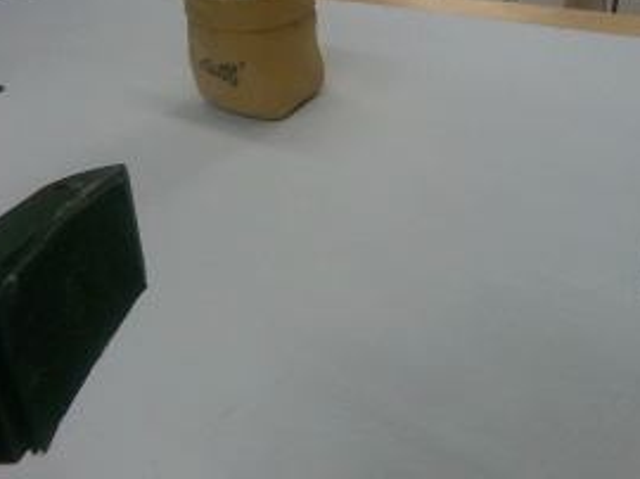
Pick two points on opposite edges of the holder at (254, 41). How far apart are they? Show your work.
True size ~ 7.7 cm
Edge pixels: (191, 49), (315, 34)
Size in pixels = sqrt((315 - 191)**2 + (49 - 34)**2) = 125 px
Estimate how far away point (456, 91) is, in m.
0.334
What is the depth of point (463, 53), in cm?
37.8
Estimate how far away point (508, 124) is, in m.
0.297
